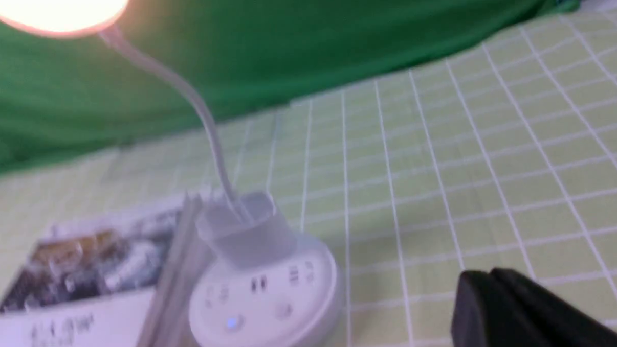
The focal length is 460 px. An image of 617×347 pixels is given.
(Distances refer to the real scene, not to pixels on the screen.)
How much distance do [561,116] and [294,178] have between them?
0.283 meters

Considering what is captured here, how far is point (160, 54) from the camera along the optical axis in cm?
63.2

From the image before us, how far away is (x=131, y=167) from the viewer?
677 millimetres

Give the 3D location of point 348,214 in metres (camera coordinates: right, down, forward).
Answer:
(0.039, 0.041, 0.459)

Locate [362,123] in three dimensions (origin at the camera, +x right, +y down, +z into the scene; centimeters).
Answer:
(6.6, -6.0, 56.5)

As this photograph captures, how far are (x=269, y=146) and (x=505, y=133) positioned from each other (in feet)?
0.930

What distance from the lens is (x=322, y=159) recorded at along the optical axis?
54.1 centimetres

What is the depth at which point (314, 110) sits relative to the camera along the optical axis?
2.063 ft

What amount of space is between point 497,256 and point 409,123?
210mm

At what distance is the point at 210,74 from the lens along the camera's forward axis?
65.1 cm

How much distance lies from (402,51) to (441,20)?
0.199 ft

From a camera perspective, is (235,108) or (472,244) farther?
(235,108)

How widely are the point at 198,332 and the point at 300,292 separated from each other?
90 millimetres

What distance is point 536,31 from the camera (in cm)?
56.9

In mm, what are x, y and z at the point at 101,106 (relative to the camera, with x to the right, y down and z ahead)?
(-306, -99, 701)

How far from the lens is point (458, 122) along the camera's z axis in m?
0.503

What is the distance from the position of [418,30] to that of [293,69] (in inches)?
6.74

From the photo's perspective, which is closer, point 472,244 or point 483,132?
point 472,244

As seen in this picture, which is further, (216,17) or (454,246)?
(216,17)

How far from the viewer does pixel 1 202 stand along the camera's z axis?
2.393 ft

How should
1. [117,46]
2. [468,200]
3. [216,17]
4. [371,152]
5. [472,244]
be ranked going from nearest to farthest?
1. [117,46]
2. [472,244]
3. [468,200]
4. [371,152]
5. [216,17]

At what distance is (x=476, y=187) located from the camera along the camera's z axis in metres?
0.427

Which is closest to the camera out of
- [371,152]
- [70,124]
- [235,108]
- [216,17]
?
[371,152]
